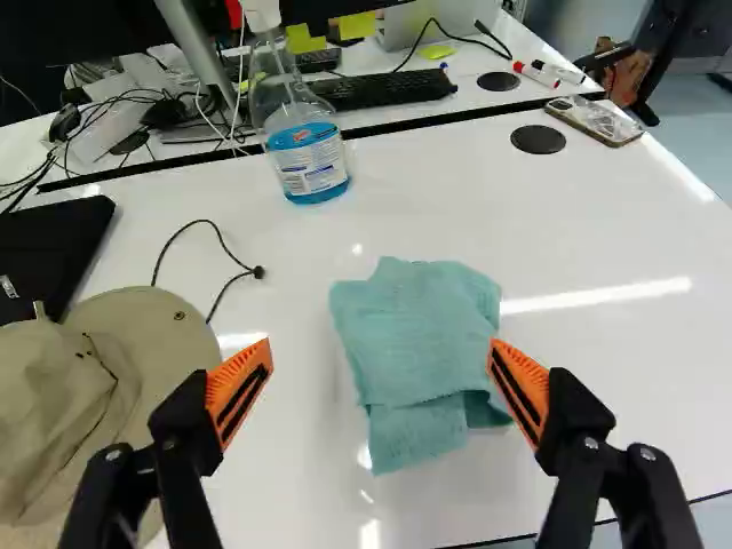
Input: How far is the tabletop at (618, 217) from where the picture was taken (mm)? No need to be exact. Just the number.
Output: 370
Input: How far is pixel (638, 158) from where the picture was taken (mm)? No need to be exact. Just the number.
Output: 430
Input: How far is the green towel at (424, 344) from where the picture was taken (mm)? No need to be exact. Just the number.
Output: 227
Input: How far is pixel (128, 96) from where the picture was taken (mm)? No need to be exact. Just the number.
Output: 550
Input: How far is pixel (455, 130) from where the picture was taken (mm)? No need to be exact. Just the number.
Output: 515
Input: How far is pixel (264, 182) from where the picture was taken (mm)? No need to be exact. Just the number.
Output: 475
